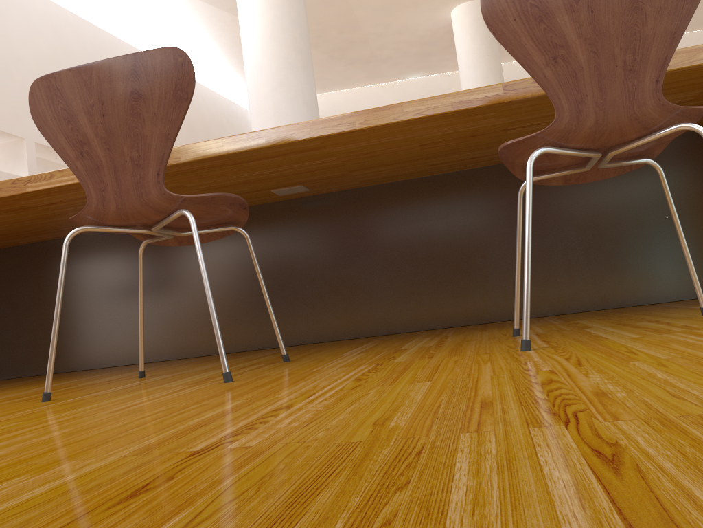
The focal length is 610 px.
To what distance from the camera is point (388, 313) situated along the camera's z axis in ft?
7.35

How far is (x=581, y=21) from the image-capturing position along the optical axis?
3.53 ft

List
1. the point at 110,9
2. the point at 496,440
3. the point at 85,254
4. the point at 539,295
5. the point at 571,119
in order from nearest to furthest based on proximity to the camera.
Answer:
the point at 496,440 < the point at 571,119 < the point at 539,295 < the point at 85,254 < the point at 110,9

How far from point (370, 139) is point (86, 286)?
1502 mm

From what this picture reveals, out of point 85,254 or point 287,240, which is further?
point 85,254

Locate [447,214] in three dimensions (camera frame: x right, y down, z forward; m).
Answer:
(0.35, -0.18, 2.21)

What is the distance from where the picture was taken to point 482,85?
599cm

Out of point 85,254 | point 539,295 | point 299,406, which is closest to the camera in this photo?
point 299,406

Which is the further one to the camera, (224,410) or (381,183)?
(381,183)

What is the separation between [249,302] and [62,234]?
830mm

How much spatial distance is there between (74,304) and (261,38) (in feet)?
6.45

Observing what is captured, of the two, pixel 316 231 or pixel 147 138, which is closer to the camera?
pixel 147 138

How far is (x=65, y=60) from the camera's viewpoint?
446cm

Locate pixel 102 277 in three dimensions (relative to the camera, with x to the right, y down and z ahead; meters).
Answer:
(-1.02, 0.05, 2.50)

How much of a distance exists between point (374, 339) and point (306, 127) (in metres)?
0.81

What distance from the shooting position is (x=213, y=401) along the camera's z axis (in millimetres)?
902

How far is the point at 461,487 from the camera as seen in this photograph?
352 millimetres

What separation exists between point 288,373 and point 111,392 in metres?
0.39

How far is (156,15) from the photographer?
5.70m

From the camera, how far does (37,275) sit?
101 inches

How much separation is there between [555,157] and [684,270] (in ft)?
3.68

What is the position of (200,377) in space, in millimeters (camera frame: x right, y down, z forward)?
(-347, 259, 1397)

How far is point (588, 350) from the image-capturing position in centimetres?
95
